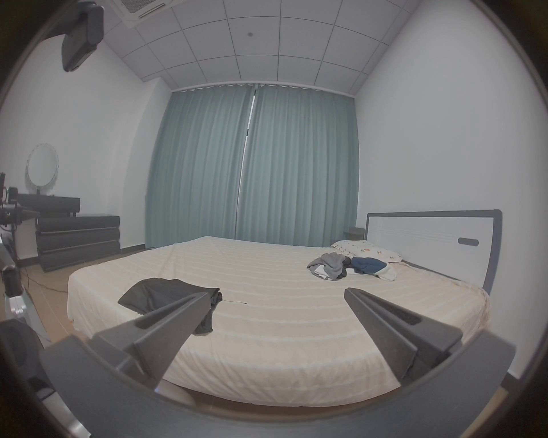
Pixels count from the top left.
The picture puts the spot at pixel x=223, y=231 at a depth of 1.96m.
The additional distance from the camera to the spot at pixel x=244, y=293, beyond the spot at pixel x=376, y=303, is 0.48m.
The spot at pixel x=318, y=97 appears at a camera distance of 1.92m.
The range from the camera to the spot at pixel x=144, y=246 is 1.97m.
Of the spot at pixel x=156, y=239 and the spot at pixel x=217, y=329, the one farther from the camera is the spot at pixel x=156, y=239.
